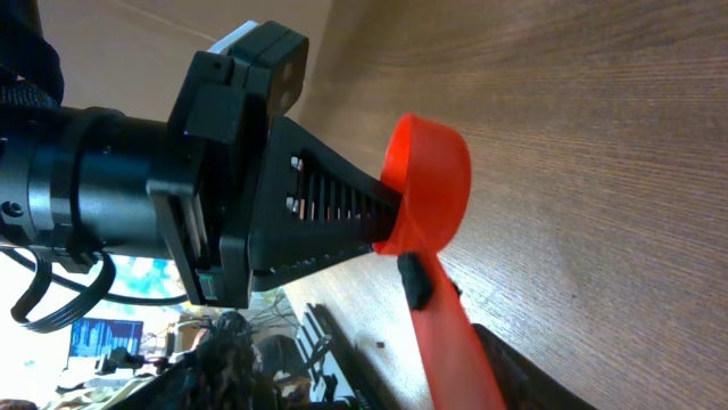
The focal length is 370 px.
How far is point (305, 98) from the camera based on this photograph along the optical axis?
2.591 ft

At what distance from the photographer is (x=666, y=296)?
0.569ft

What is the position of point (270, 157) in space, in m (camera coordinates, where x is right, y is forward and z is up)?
(-0.036, 0.148, 0.019)

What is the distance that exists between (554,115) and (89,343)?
2.461 meters

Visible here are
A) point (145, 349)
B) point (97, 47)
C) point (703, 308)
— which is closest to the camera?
point (703, 308)

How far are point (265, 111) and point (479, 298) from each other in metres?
0.209

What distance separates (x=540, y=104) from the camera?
0.259 m

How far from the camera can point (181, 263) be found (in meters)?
0.137

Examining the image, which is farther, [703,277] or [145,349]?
[145,349]

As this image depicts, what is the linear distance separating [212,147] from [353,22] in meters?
0.585

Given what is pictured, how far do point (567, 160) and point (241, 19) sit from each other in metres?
0.675

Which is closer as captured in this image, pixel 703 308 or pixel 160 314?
pixel 703 308

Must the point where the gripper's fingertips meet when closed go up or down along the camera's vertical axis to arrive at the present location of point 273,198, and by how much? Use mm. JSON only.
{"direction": "up", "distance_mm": 37}

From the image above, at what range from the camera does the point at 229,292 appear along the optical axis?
6.16 inches

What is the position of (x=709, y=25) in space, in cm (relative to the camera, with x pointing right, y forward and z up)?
(17.1, 18.1, 8.8)

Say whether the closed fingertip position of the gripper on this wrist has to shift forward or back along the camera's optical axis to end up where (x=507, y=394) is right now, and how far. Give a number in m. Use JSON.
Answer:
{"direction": "back", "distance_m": 0.028}

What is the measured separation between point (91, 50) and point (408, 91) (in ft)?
1.899

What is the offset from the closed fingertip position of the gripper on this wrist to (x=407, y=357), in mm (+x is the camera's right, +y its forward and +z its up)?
(42, 235, -101)

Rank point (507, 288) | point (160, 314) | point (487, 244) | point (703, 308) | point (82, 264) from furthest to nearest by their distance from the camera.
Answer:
point (160, 314)
point (487, 244)
point (507, 288)
point (703, 308)
point (82, 264)

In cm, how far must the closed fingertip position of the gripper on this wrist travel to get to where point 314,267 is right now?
6.7

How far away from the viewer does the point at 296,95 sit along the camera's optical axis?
21.8cm

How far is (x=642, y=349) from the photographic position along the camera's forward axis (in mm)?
178

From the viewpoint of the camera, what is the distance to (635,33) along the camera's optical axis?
0.211 m

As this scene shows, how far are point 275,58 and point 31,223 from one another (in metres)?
0.118

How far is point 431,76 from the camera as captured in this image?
0.385 m

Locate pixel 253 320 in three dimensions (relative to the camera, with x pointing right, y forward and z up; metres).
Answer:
(-0.649, 2.219, -0.698)
